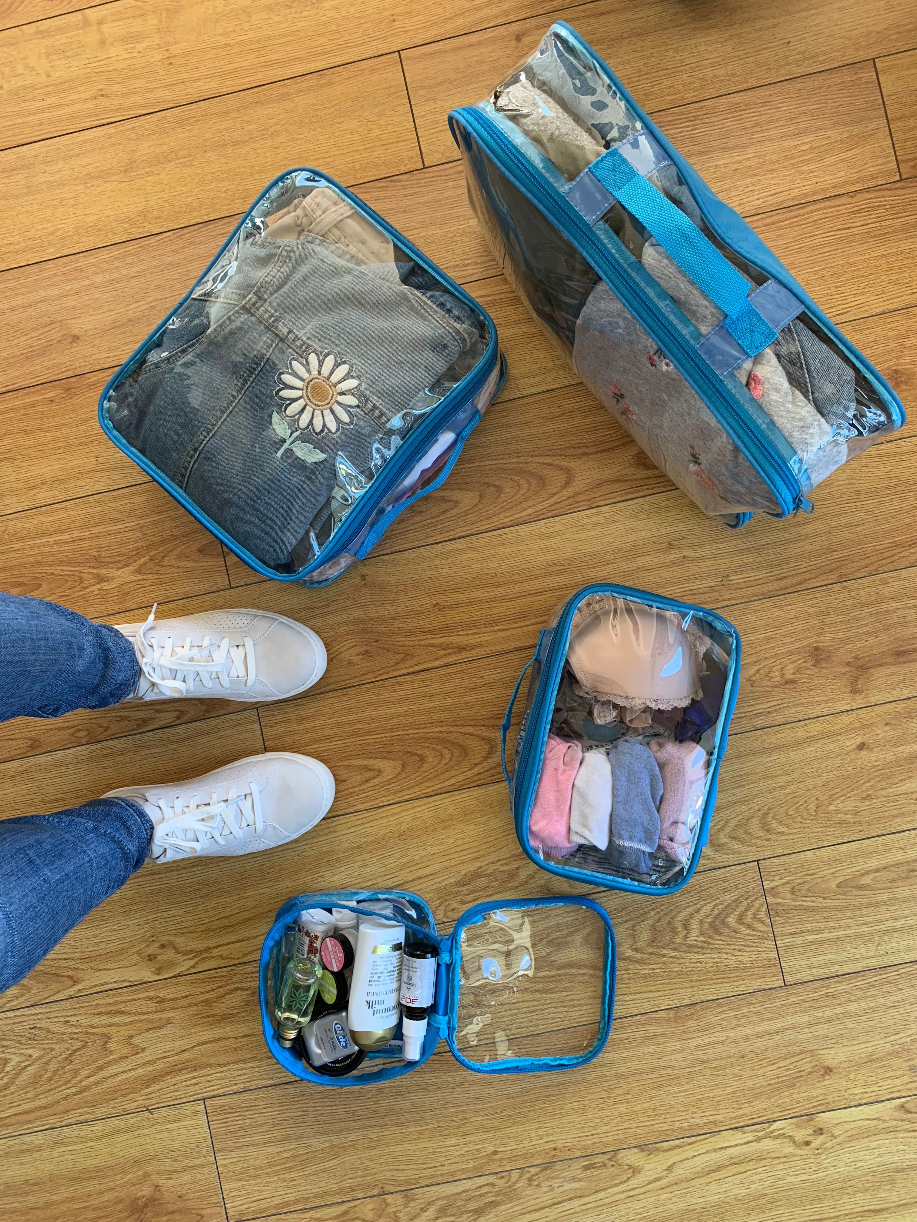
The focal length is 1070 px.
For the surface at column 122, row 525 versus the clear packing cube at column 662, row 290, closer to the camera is the clear packing cube at column 662, row 290.
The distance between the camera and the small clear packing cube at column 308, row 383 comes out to 1048 millimetres.
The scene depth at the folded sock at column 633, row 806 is 1131 millimetres.
